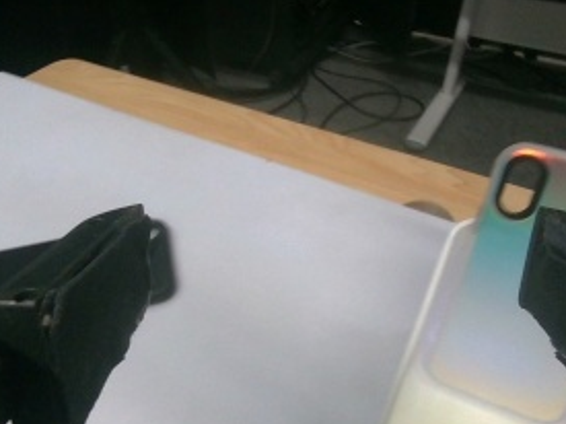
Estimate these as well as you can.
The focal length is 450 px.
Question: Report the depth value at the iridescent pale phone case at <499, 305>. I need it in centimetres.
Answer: approximately 23.5 cm

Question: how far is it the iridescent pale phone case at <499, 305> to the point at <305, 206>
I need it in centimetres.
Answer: approximately 18.0 cm

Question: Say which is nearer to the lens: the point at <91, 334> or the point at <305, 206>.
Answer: the point at <91, 334>

